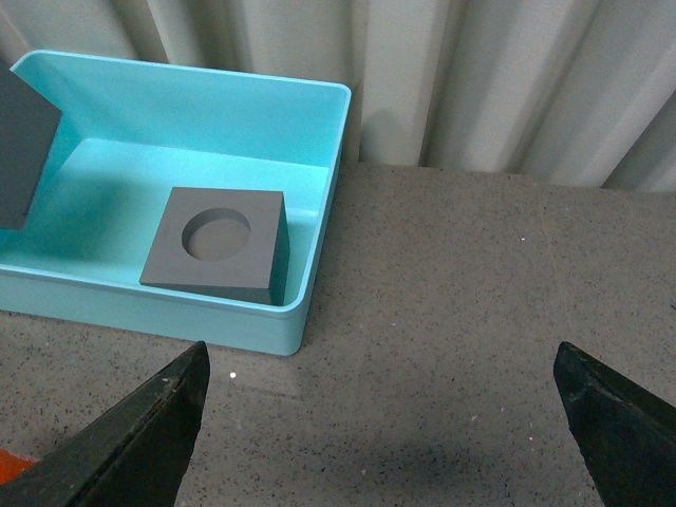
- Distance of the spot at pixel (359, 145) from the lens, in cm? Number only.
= 47.9
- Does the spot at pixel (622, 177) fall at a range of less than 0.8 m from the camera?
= yes
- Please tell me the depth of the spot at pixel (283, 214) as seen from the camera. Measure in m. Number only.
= 0.338
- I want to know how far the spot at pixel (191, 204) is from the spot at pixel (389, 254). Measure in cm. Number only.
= 18.3
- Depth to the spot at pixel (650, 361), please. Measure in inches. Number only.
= 13.6
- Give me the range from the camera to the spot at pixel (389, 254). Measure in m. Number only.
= 0.401
